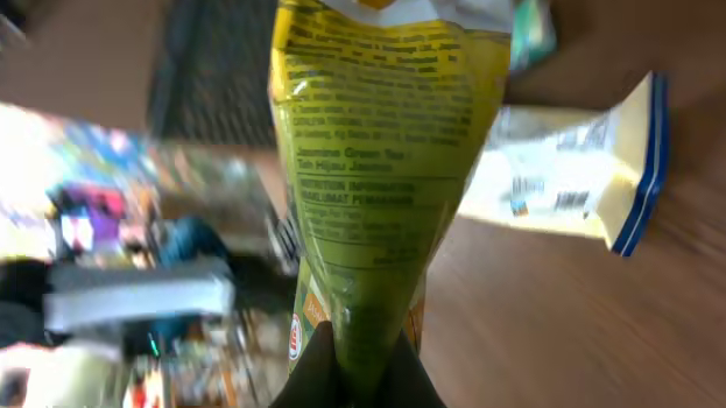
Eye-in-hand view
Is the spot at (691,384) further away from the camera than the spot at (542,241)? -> No
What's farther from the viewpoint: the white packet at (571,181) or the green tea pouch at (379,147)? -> The white packet
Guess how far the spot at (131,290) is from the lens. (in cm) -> 45.4cm
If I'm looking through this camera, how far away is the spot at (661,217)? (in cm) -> 28.0cm
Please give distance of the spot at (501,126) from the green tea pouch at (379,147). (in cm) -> 31.9cm
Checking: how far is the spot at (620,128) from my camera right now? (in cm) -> 27.0cm
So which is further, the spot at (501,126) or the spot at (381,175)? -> The spot at (501,126)
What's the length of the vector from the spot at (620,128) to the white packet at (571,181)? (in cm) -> 5.0cm
